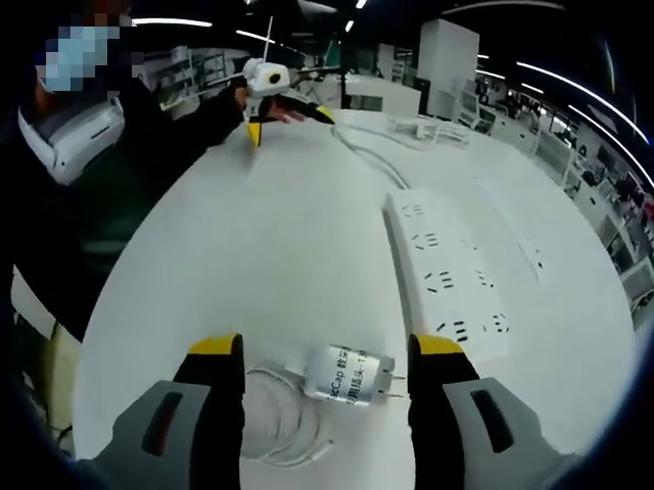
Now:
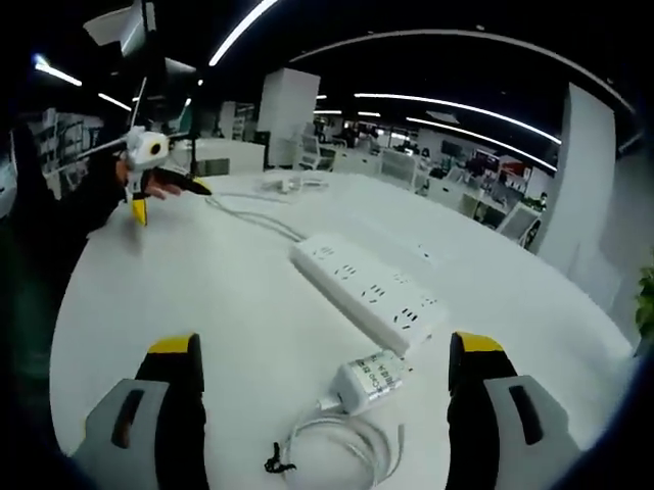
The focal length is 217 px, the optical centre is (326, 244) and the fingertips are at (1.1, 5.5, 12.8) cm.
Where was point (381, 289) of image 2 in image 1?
[451, 280]
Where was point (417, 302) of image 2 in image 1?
[481, 321]
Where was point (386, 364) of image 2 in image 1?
[367, 374]
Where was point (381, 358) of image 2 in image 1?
[369, 363]
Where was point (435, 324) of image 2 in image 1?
[489, 357]
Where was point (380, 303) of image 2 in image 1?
[438, 297]
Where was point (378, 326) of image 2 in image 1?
[419, 324]
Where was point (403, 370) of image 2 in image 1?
[376, 392]
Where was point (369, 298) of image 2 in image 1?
[430, 285]
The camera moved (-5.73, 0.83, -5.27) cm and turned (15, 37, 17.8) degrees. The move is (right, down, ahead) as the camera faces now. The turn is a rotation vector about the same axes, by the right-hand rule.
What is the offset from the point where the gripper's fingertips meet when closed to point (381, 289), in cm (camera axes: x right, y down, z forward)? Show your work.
Same point in image 1: (451, 280)
Lens distortion: too large to triangulate
Estimated depth ~ 22.9 cm
Right of the camera ~ 6.1 cm
Down from the camera ~ 5.0 cm
Offset = (right, down, depth) - fingertips = (6.1, 5.0, 22.9) - (1.1, 5.5, 12.8) = (5.0, -0.5, 10.1) cm
Would the fingertips close on that exact spot? no
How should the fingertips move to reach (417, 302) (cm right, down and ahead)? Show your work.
Same point in image 1: (481, 321)
Lens distortion: too large to triangulate
Estimated depth ~ 21.3 cm
Right of the camera ~ 9.8 cm
Down from the camera ~ 6.3 cm
Offset = (right, down, depth) - fingertips = (9.8, 6.3, 21.3) - (1.1, 5.5, 12.8) = (8.7, 0.8, 8.5) cm
Would the fingertips close on that exact spot? no
